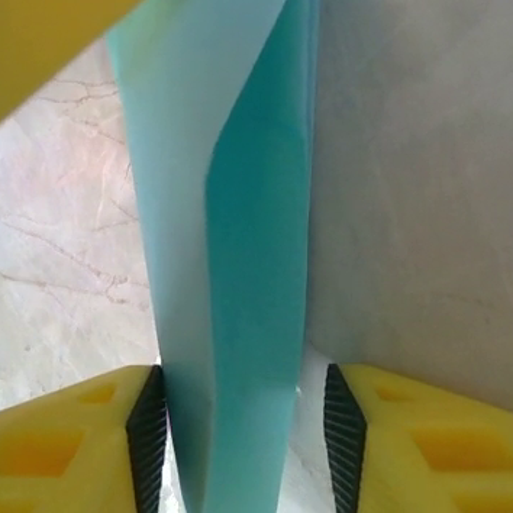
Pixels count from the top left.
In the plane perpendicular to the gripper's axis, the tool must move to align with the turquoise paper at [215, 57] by 0.4cm to the left and 5.2cm up.
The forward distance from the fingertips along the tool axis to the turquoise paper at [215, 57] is 1.3cm.
